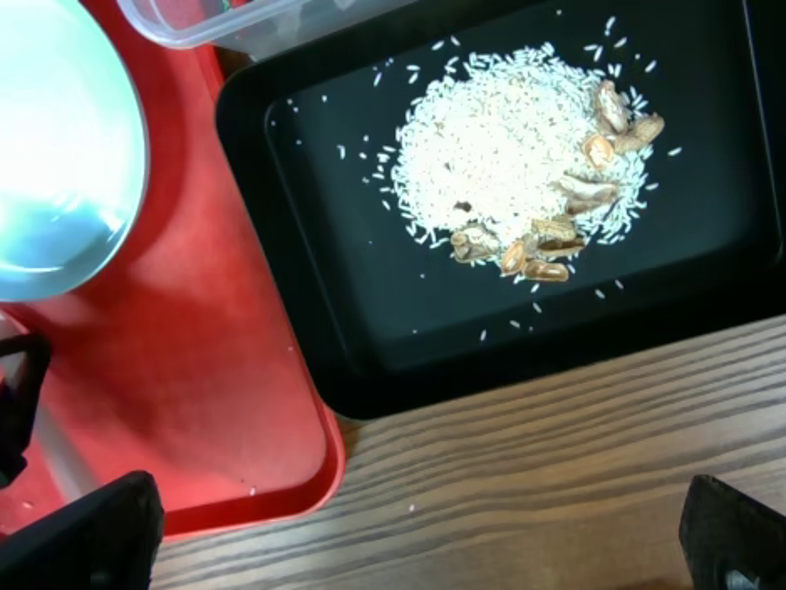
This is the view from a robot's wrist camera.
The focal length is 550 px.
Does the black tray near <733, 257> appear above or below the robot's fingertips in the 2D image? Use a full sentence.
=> The black tray near <733, 257> appears above the robot's fingertips in the 2D image.
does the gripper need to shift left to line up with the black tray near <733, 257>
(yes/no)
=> no
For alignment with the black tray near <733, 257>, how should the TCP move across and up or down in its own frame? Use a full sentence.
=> Aligning the claw with the black tray near <733, 257> in the gripper's frame takes 166 millimetres to the right and 28 millimetres down.
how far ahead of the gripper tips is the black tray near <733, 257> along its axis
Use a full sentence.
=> The forward distance from the fingertips along the gripper's axis to the black tray near <733, 257> is 202 millimetres.
